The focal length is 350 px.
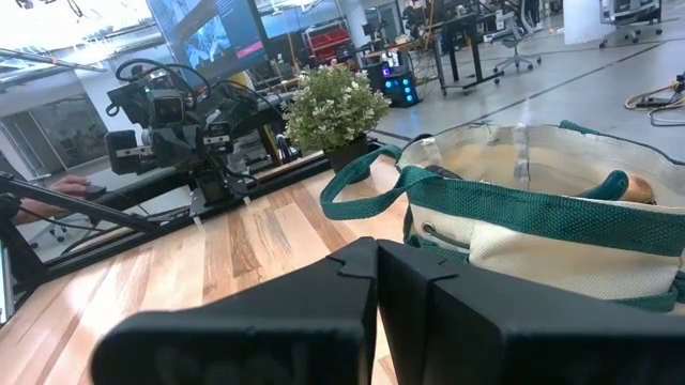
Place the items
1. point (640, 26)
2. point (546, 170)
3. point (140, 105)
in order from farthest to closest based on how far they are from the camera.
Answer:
1. point (640, 26)
2. point (140, 105)
3. point (546, 170)

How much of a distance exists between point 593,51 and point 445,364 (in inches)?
244.03

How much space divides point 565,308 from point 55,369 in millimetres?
547

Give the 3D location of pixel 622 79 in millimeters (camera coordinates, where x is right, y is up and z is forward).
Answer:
(2831, 1160, 3519)

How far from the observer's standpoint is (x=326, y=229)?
20.99 inches

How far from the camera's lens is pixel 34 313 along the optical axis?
0.558 meters

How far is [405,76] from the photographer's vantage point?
16.580 ft

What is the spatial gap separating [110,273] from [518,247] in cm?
68.8

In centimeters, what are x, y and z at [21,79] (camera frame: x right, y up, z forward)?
(-420.7, 148.9, 452.6)

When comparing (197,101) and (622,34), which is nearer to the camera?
(197,101)

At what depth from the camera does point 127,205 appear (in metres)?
0.966

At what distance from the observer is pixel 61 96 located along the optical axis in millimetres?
4709

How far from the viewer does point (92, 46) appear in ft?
15.372

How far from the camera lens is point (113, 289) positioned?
0.557m

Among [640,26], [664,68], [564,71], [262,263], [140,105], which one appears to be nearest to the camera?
[262,263]

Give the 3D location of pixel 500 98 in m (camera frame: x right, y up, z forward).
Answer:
(1.825, 1.107, 4.064)

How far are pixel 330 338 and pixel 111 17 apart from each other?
6.086 m

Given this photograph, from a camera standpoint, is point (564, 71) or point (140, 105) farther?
point (564, 71)

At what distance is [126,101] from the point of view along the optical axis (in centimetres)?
57.0

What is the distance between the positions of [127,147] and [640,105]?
3649mm

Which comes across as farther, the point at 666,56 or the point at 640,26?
the point at 640,26

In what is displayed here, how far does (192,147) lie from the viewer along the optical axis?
0.537 meters

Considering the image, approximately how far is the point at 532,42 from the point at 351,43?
3.026 metres
